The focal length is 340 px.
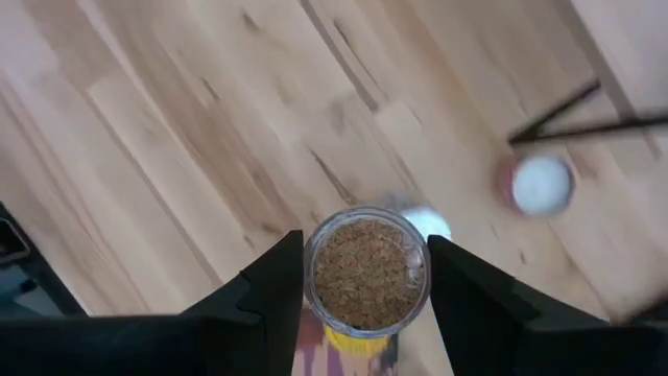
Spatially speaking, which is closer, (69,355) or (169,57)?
(69,355)

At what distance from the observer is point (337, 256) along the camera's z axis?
0.097 m

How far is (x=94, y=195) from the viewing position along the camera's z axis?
342 millimetres

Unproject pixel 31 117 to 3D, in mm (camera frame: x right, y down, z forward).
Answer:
(-304, -72, 335)

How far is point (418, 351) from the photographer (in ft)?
1.157

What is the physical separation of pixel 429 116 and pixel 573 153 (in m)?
0.148

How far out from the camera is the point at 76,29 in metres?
0.327

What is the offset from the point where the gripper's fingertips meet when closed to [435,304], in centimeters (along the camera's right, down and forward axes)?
(1.8, 1.4, -1.3)

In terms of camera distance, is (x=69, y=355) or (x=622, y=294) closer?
(x=69, y=355)

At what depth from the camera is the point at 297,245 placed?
0.307ft

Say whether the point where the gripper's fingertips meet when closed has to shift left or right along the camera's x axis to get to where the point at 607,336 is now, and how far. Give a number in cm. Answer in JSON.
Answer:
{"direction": "right", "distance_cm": 2.5}

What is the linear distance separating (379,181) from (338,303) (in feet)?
0.820

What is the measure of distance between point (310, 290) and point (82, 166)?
0.352 metres

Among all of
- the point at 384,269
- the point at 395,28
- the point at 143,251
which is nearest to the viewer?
the point at 384,269

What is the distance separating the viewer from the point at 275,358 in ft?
0.226

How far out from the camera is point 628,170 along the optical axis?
0.333 m

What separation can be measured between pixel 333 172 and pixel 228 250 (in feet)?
0.438

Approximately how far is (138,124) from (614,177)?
0.478m

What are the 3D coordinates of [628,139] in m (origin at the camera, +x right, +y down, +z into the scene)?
(0.290, -0.050, 0.331)

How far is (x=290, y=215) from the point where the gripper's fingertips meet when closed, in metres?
0.239

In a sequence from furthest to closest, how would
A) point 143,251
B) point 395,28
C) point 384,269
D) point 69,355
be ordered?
point 143,251, point 395,28, point 384,269, point 69,355

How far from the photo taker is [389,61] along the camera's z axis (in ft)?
1.072

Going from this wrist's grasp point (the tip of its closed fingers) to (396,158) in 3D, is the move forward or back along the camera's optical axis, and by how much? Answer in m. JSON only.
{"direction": "forward", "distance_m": 0.226}

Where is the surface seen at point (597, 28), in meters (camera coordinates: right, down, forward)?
(0.143, -0.088, 0.183)

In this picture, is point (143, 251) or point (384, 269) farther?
point (143, 251)

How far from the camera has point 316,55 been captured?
32.7 cm

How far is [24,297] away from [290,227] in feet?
0.944
